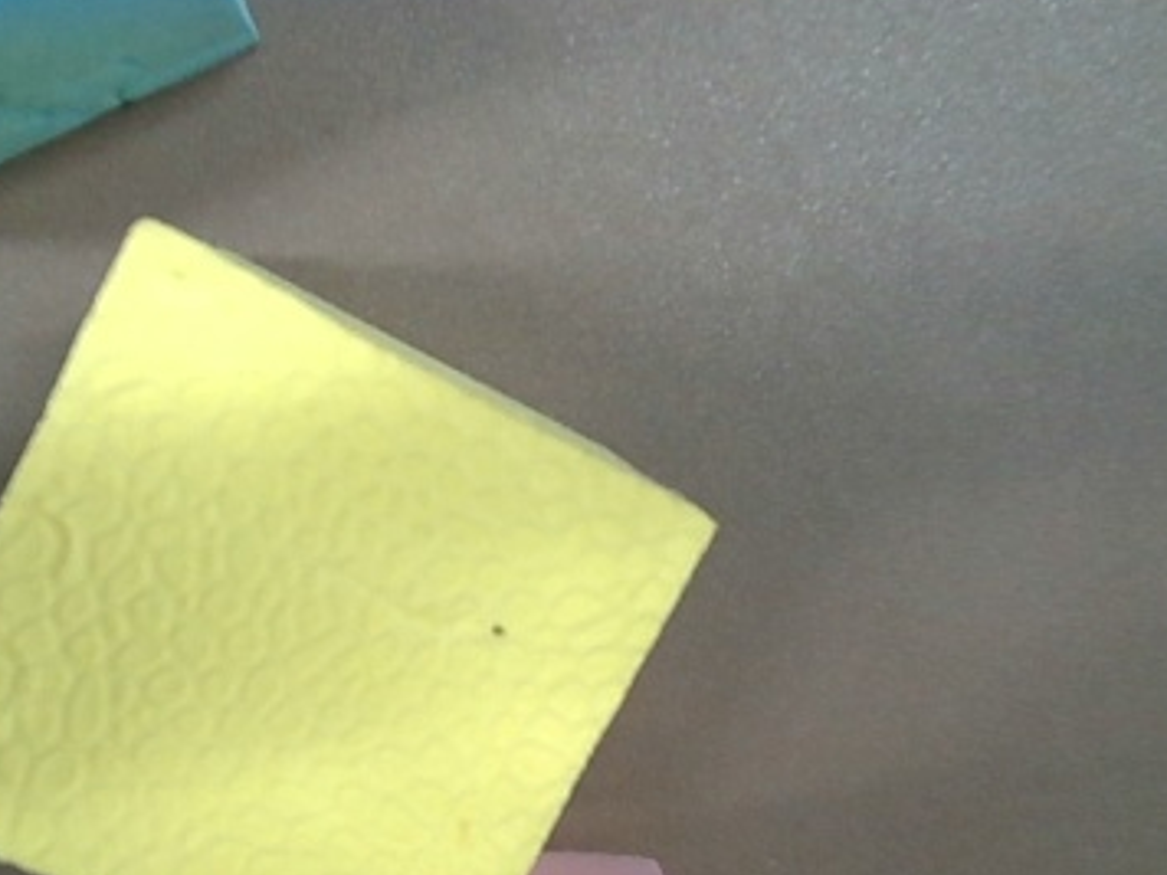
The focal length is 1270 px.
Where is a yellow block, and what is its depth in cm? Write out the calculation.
Position in the image: (306, 617)
Opposite edges: (1, 504), (567, 787)
Span in pixels = √((567 - 1)² + (787 - 504)²) = 633 px
Real span ≈ 5.7 cm
Distance = focal length · real span / span in pixels = 1270 · 5.7 / 633 = 11.4 cm
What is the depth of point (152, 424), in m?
0.111
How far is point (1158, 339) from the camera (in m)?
0.181
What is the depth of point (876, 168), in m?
0.173
